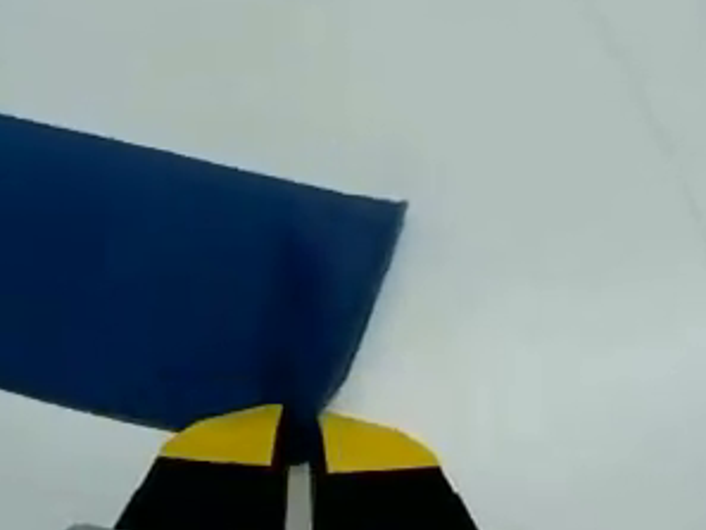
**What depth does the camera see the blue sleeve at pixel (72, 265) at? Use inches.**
5.9 inches

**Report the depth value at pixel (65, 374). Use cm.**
13.3 centimetres

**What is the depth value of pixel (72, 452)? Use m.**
0.124 metres

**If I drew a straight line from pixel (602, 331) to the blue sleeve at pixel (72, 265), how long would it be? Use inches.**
7.0 inches

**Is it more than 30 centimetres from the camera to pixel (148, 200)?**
No

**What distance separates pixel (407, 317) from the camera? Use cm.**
15.3 centimetres

